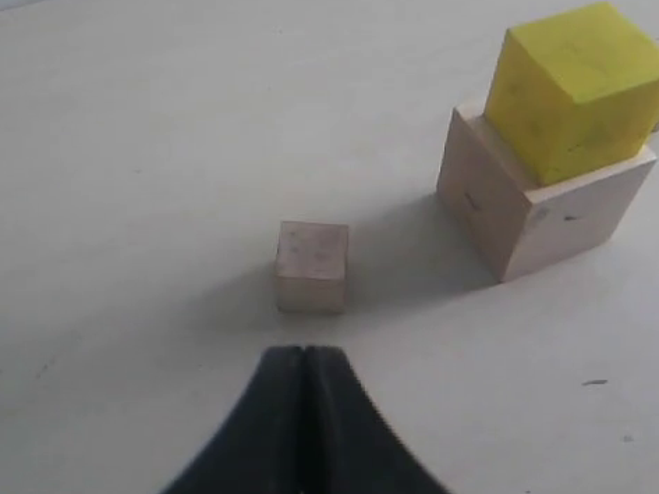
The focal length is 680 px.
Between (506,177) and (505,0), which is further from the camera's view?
(505,0)

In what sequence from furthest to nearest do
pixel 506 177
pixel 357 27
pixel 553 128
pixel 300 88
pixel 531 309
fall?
pixel 357 27, pixel 300 88, pixel 531 309, pixel 506 177, pixel 553 128

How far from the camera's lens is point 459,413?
377 millimetres

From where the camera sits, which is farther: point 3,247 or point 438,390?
point 3,247

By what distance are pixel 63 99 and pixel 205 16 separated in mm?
141

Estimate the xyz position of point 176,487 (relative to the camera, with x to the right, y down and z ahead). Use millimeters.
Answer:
(-17, 26, 75)

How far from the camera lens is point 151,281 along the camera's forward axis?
422 mm

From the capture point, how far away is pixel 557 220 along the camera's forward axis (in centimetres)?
38.6

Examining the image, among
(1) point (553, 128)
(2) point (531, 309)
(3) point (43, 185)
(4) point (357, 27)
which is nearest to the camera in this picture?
(1) point (553, 128)

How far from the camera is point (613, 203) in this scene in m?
0.399

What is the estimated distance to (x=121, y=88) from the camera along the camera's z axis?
1.708ft

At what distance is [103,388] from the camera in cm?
38.3

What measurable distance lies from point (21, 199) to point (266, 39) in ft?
0.754

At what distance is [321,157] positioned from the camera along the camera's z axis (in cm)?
48.1

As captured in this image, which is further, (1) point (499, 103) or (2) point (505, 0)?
(2) point (505, 0)

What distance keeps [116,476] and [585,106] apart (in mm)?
294

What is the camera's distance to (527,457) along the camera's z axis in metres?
0.365

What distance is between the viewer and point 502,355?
396 mm

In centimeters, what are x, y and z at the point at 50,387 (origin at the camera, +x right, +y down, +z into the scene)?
(-15.6, 7.8, 38.4)

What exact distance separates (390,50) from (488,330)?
0.827 feet

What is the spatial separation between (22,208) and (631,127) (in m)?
0.374

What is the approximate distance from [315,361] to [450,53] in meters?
0.477

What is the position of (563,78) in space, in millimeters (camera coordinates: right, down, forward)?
(109, -79, 323)
